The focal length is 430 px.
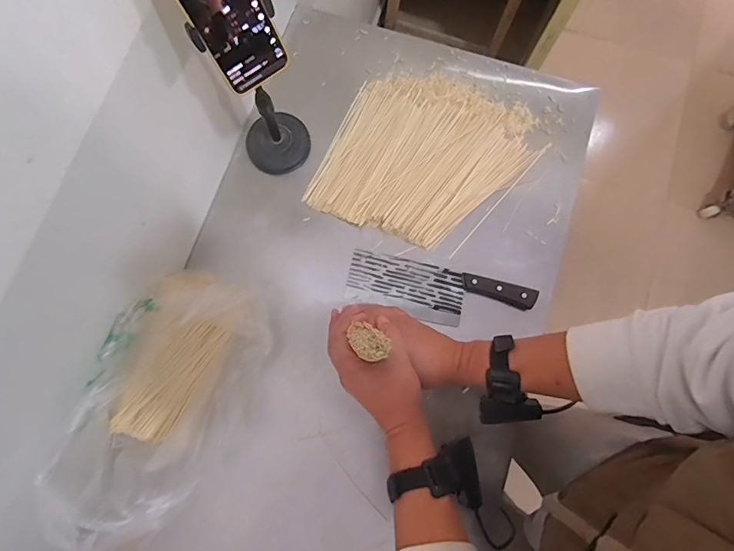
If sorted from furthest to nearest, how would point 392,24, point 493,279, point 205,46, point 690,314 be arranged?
point 392,24
point 493,279
point 205,46
point 690,314

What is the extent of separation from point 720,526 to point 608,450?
0.42 m

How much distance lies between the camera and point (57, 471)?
487 millimetres

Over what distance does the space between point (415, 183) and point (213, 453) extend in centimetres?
52.1

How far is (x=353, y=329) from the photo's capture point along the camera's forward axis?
1.524 ft

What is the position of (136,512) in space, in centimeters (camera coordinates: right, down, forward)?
(-26.3, 27.0, 47.9)

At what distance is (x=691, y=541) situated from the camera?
9.89 inches

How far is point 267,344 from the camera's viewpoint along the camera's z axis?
0.63 metres

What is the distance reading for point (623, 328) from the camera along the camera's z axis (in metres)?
0.43

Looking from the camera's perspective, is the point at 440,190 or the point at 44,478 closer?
the point at 44,478

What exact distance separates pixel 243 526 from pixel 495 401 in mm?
416

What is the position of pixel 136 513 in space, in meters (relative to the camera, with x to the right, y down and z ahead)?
(-0.264, 0.271, 0.478)

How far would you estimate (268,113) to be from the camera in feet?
2.13

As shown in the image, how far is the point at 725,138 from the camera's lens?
5.514ft

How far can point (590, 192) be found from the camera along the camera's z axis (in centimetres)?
170.8

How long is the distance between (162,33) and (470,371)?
0.53m

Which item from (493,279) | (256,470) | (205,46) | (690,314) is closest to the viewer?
(690,314)

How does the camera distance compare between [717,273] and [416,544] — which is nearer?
[416,544]

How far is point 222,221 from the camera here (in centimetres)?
72.5

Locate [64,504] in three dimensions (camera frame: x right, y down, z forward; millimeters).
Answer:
(-341, 257, 468)

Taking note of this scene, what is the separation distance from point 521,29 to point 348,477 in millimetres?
1970

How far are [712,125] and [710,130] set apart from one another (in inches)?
3.05

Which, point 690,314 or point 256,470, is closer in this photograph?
point 690,314
